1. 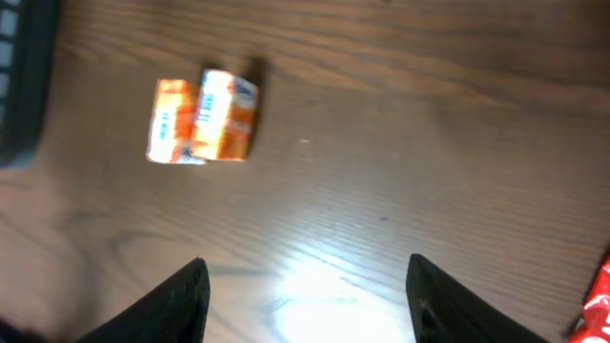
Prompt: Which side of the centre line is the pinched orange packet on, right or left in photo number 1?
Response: left

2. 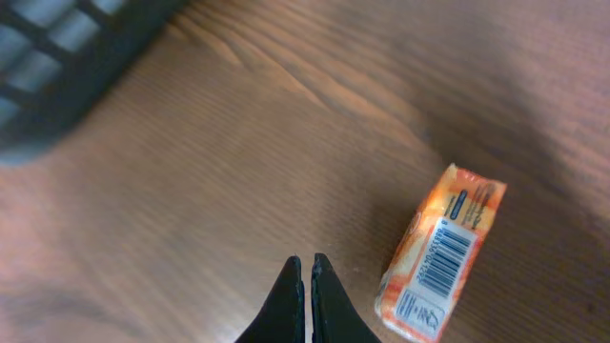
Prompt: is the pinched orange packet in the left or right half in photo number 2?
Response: right

